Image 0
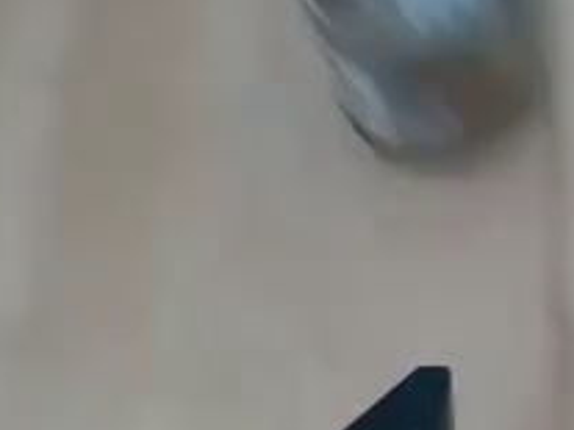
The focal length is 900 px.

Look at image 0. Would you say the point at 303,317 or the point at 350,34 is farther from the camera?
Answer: The point at 303,317
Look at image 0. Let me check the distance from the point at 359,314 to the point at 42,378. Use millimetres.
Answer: About 109 millimetres
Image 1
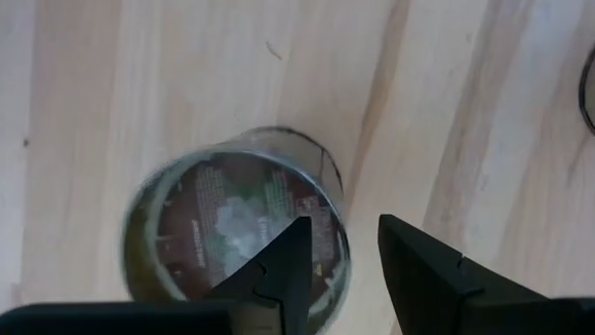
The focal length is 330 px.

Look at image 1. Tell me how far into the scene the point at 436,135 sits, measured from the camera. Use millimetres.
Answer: About 175 millimetres
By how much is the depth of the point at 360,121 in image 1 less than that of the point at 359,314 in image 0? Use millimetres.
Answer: 128 millimetres
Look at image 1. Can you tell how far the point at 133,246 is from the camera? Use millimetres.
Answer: About 108 millimetres
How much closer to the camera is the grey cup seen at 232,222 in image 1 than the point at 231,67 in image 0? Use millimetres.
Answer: 236 millimetres
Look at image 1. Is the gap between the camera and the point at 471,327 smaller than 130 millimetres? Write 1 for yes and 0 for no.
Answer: 1
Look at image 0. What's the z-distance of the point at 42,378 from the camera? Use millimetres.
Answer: About 324 millimetres
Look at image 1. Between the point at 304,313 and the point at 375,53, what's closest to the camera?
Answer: The point at 304,313
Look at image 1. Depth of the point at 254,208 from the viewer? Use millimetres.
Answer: About 110 millimetres
